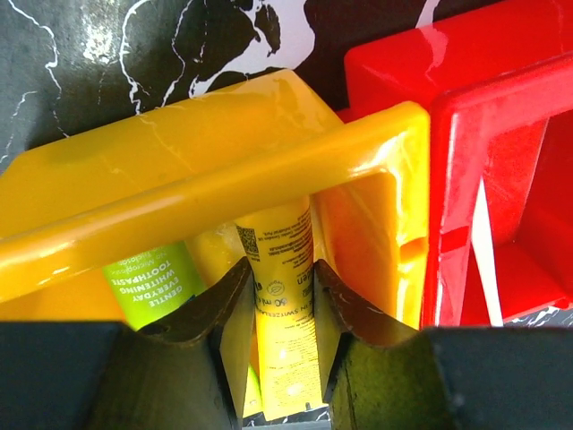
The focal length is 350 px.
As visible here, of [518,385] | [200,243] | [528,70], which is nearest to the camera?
[518,385]

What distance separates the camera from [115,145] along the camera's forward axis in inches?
4.22

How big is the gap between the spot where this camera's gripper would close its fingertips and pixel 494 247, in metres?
0.148

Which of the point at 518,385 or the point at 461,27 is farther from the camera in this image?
the point at 461,27

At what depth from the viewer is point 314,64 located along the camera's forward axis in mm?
129

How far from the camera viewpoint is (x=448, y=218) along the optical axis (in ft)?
0.252

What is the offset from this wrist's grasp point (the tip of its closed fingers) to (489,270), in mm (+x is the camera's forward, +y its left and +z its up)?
(17, -99, -6)

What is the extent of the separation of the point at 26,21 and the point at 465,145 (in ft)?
0.408

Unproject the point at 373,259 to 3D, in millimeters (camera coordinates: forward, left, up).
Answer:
(93, -23, -11)

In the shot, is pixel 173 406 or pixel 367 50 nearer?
pixel 173 406

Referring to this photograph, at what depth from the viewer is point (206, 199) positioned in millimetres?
61

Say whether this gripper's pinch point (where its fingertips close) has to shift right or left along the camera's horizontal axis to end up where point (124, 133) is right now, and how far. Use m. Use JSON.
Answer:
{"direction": "left", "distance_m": 0.051}

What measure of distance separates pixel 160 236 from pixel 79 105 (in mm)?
85

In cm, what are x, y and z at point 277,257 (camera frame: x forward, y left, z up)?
(11.5, 0.4, -1.3)

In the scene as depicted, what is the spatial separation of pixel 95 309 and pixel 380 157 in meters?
0.124

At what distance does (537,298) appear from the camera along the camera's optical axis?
194 millimetres

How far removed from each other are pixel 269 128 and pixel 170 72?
0.048m

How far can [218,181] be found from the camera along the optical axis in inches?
2.40

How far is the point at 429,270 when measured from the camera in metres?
0.090

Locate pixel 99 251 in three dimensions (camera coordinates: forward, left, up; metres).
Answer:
(0.061, 0.033, -0.006)

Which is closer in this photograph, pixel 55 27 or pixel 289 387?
pixel 55 27

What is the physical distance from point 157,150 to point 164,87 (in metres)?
0.034

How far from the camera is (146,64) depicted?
0.116 meters

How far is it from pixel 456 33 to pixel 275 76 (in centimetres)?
6.1

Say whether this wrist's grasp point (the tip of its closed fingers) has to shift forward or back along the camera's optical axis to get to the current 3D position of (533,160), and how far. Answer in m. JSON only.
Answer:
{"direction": "forward", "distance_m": 0.031}

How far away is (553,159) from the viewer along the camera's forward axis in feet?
0.562

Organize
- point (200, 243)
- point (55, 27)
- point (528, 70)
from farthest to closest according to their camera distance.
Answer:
point (200, 243) → point (55, 27) → point (528, 70)
